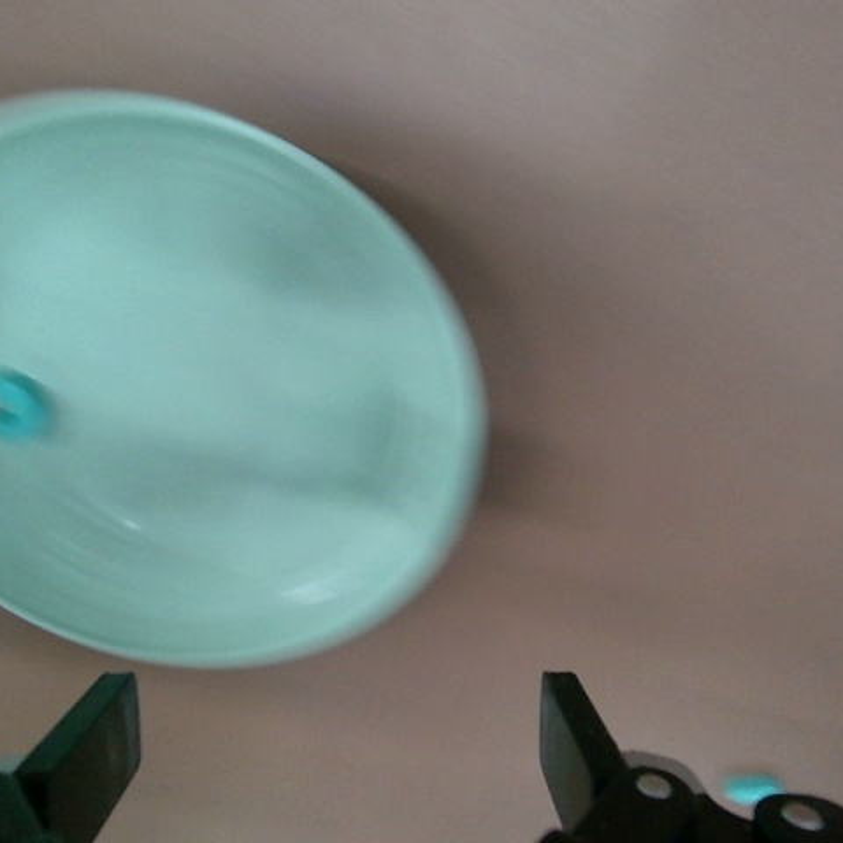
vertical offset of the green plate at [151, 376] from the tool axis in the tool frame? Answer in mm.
Up: 74mm.
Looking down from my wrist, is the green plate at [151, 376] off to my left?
Yes.
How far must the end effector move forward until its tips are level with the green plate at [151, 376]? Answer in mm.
69mm.
